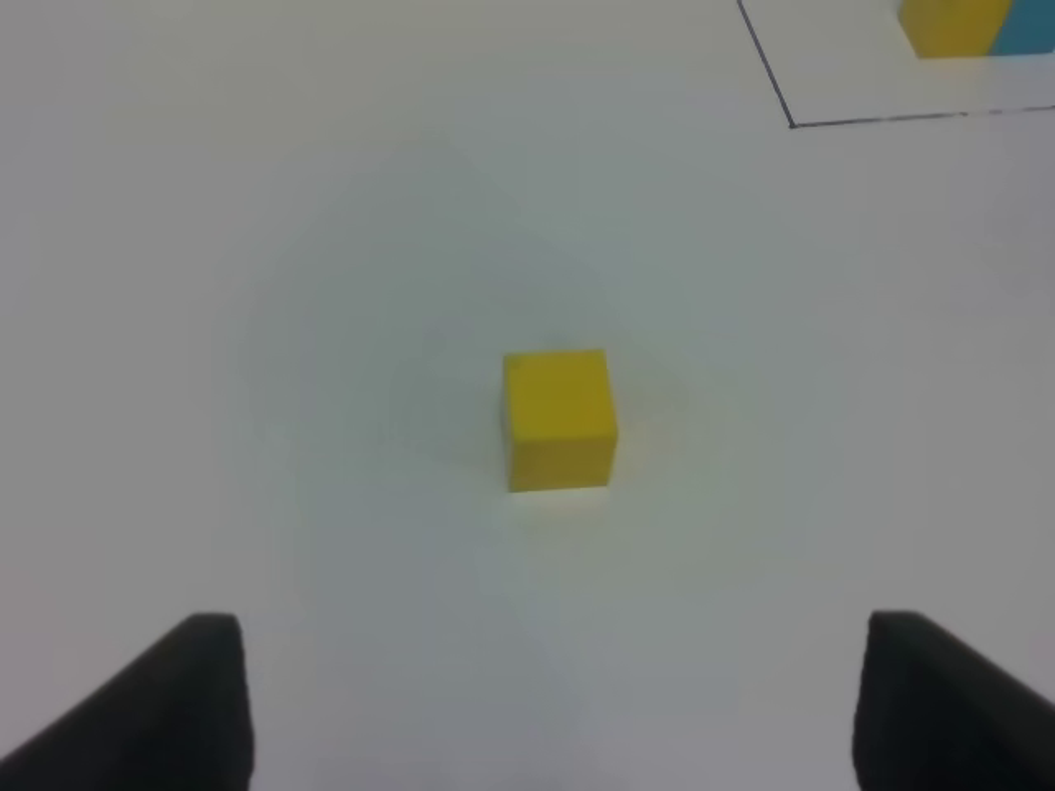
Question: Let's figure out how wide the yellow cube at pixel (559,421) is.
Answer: 1.6 in

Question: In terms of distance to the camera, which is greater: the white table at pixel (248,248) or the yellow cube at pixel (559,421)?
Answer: the white table

